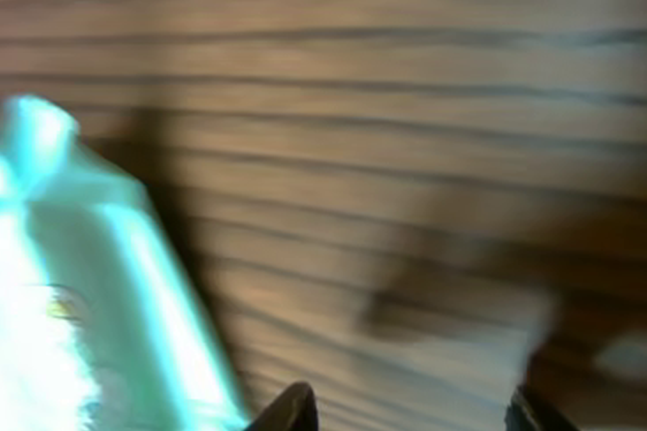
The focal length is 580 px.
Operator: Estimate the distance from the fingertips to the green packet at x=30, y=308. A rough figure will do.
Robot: 7 centimeters in a straight line.
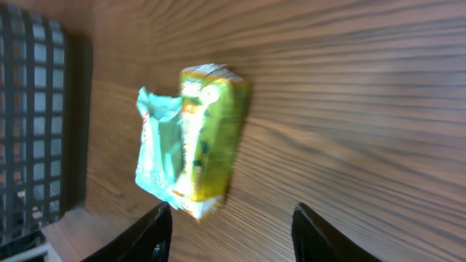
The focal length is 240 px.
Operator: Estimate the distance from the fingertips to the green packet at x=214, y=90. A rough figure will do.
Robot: 11 centimeters in a straight line.
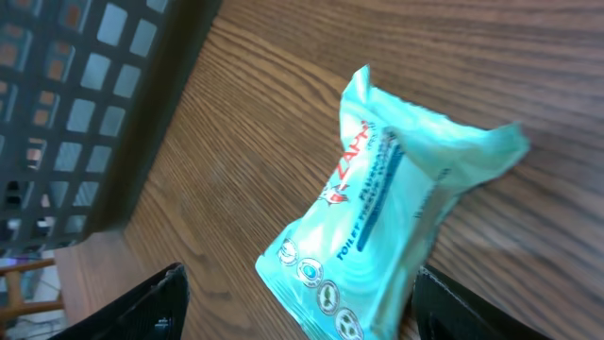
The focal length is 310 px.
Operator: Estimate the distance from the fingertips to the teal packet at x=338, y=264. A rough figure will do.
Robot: 4 centimeters in a straight line.
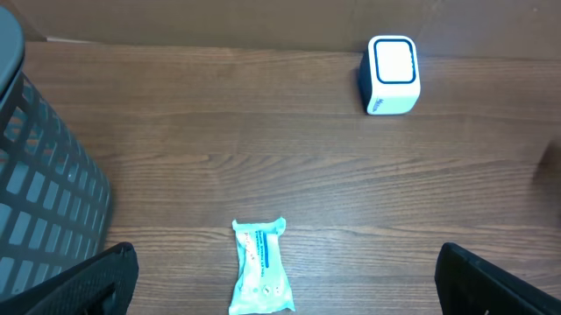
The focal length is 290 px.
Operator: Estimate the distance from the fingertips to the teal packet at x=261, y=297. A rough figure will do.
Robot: 31 centimeters in a straight line.
